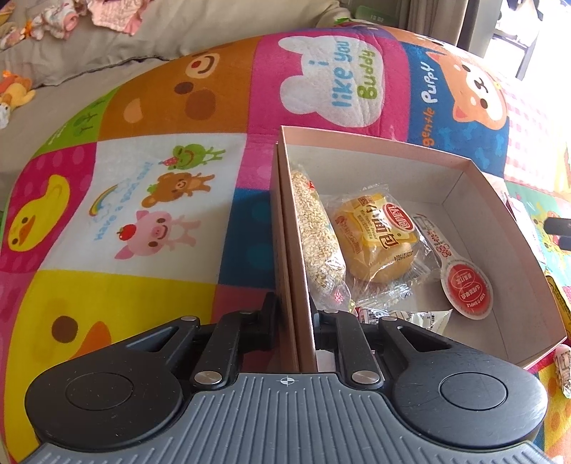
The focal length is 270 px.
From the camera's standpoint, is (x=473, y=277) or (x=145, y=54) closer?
(x=473, y=277)

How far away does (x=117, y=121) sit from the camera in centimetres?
26.3

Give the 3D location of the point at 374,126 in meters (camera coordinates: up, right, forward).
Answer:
(0.134, 0.108, 0.294)

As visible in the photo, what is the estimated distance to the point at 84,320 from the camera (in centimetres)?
14.0

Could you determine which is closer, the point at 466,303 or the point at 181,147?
the point at 466,303

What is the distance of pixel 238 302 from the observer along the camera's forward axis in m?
0.167

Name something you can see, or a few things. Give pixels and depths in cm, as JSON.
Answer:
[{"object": "play mat", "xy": [143, 200], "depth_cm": 22.7}, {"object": "wrapped yellow bun", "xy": [378, 239], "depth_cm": 17.1}, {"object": "red-and-white packet", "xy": [460, 282], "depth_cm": 18.1}, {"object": "shallow pink box", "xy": [375, 143], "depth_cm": 19.9}, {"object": "sesame bar", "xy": [318, 236], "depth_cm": 15.8}]

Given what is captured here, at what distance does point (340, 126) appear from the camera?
0.292m

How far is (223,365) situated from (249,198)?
0.178 meters

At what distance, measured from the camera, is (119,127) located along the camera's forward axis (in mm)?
264

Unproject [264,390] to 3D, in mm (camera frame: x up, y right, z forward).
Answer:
(-36, -5, 55)

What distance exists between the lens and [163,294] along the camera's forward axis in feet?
0.532

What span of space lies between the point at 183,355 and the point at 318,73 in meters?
0.312

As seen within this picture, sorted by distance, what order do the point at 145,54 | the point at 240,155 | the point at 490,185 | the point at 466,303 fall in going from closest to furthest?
the point at 466,303 < the point at 490,185 < the point at 240,155 < the point at 145,54

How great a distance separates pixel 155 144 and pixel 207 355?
282 millimetres

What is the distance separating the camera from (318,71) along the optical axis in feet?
0.892

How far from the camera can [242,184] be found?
9.43 inches

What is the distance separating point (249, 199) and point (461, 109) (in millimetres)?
322
